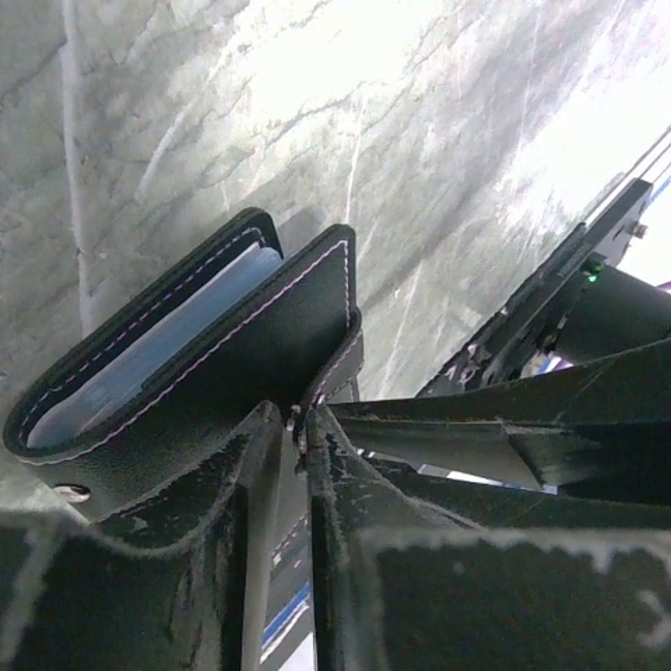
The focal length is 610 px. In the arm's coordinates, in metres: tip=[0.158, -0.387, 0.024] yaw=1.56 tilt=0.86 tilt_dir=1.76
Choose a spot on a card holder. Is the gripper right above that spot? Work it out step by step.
Card holder: at (266, 345)
Going straight down, the gripper lands at: (235, 370)
Gap right in the picture ≈ -0.006 m (as if seen from straight overhead; perspective puts the point's pixel right of the landing spot)
Gap up in the picture ≈ 0.026 m
Picture right, in the arm's axes = (cos(yaw), sin(yaw)) = (cos(1.56), sin(1.56)) = (0.011, 1.000)
Picture up, in the arm's axes = (-sin(yaw), cos(yaw)) = (-1.000, 0.011)
Move = gap right × picture right + gap up × picture up = -0.006 × (0.011, 1.000) + 0.026 × (-1.000, 0.011) = (-0.026, -0.006) m
New position = tip + move = (0.158, -0.387) + (-0.026, -0.006) = (0.132, -0.393) m
Length of the move = √((-0.026)² + (-0.006)²) = 0.027 m
Lined up (within 0.02 m)? 0.027 ≥ 0.02, so no
